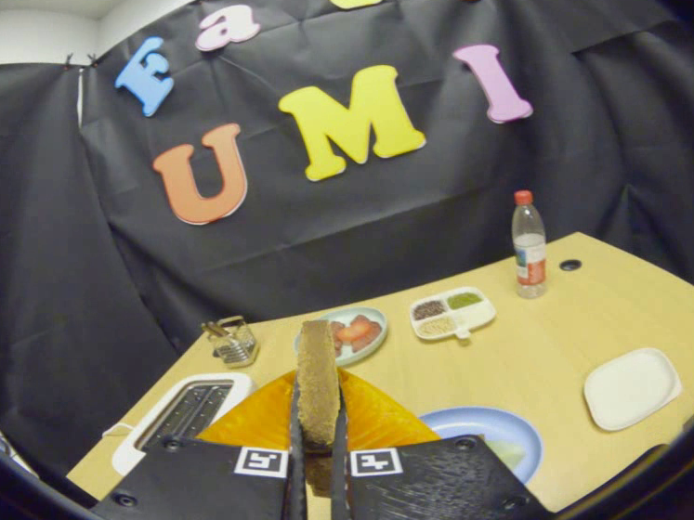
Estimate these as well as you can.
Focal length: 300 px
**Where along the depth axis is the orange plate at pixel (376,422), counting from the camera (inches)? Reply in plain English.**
3.7 inches from the camera.

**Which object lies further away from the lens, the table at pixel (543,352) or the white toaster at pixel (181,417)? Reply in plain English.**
That's the table.

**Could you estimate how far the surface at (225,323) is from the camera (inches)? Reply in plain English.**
It's roughly 26.3 inches from the lens.

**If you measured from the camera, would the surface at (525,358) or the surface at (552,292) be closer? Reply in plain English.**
The surface at (525,358) sits closer.

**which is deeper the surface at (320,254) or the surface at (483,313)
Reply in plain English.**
The surface at (320,254) lies farther out.

